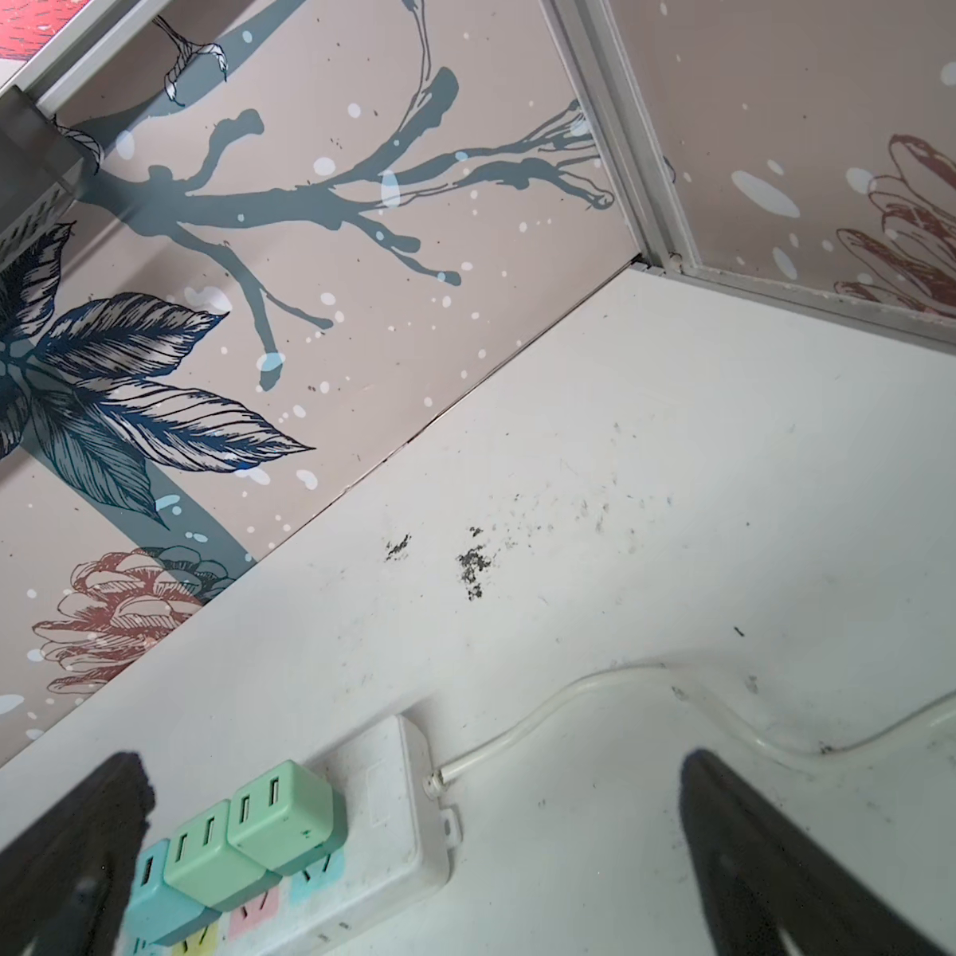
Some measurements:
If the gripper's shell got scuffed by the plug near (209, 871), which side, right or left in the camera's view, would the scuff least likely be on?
Right.
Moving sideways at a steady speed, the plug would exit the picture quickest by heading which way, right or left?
Left.
